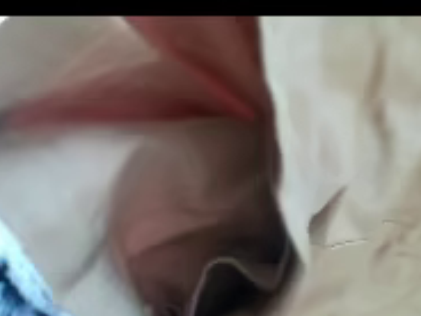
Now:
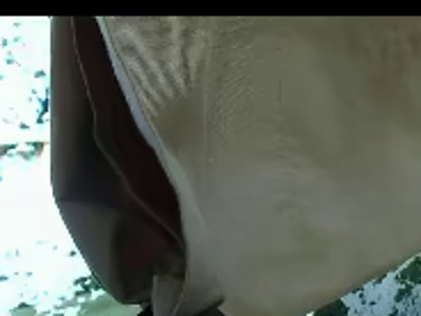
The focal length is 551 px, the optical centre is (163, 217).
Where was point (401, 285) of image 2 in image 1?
out of view
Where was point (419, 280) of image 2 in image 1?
out of view
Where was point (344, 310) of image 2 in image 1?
out of view
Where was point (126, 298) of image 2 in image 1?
on the gripper
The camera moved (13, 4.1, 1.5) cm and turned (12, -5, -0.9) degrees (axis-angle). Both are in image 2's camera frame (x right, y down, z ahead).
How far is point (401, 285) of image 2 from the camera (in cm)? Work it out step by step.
In image 1: out of view, so can't triangulate
Depth by eye ≈ 37.8 cm
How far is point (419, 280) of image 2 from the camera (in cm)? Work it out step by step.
In image 1: out of view, so can't triangulate
Depth by eye ≈ 38.8 cm
